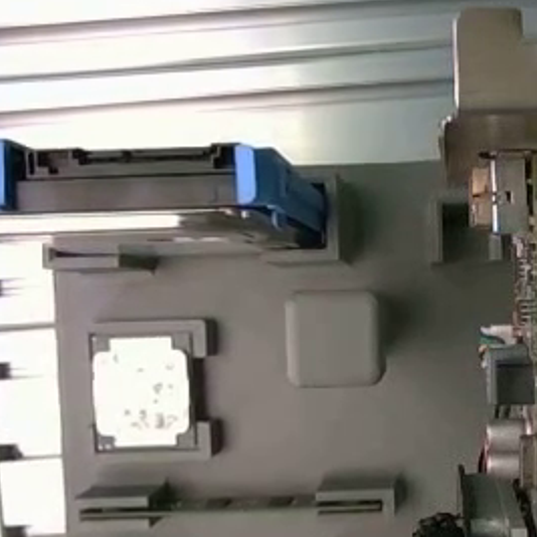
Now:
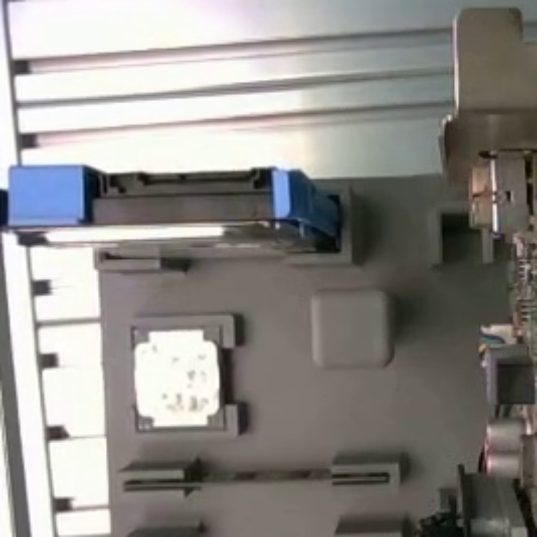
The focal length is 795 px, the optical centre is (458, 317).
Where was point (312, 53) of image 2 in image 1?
[299, 24]
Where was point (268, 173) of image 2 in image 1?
[230, 150]
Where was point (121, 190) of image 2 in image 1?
[52, 170]
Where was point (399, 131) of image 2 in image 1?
[395, 112]
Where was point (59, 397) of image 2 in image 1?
[10, 412]
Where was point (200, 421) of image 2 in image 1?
[167, 440]
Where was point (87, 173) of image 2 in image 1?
[10, 150]
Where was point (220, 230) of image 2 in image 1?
[175, 219]
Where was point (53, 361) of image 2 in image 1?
[3, 371]
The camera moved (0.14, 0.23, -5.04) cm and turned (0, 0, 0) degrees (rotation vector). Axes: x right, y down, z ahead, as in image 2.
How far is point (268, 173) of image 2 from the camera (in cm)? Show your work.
Match in image 1: (230, 150)
Lens distortion: small
Corrected for the turn = (230, 150) rotated by (0, 0, 0) degrees = (230, 150)
Shift in x = 230 - 268 = -38 px
Pixels from centre = 230 - 458 = -228 px
Depth = (focal length × move right - pixels from centre × move ahead) / shift = (795 × 0.14 - (-228) × (-5.04)) / (-38) = (111.3 - 1149.12) / (-38) = -1037.82 / (-38) = 27.3 cm
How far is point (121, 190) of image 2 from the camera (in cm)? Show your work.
Match in image 1: (52, 170)
Lens distortion: small
Corrected for the turn = (52, 170) rotated by (0, 0, 0) degrees = (52, 170)
Shift in x = 52 - 121 = -69 px
Pixels from centre = 52 - 458 = -406 px
Depth = (focal length × move right - pixels from centre × move ahead) / shift = (795 × 0.14 - (-406) × (-5.04)) / (-69) = (111.3 - 2046.24) / (-69) = -1934.94 / (-69) = 28.0 cm
